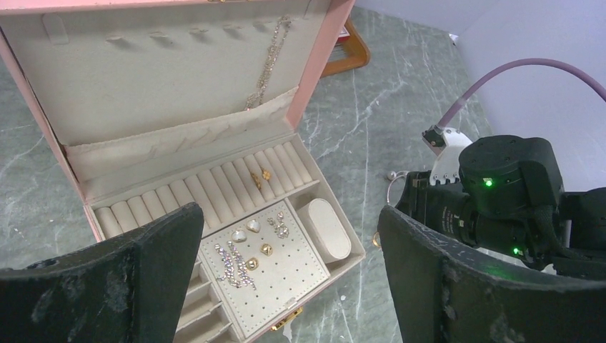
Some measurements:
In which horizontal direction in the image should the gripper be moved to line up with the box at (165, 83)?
left
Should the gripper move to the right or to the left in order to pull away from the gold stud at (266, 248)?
right
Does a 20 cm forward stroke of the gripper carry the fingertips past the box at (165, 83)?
yes
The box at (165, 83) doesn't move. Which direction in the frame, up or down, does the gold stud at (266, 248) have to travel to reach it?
up
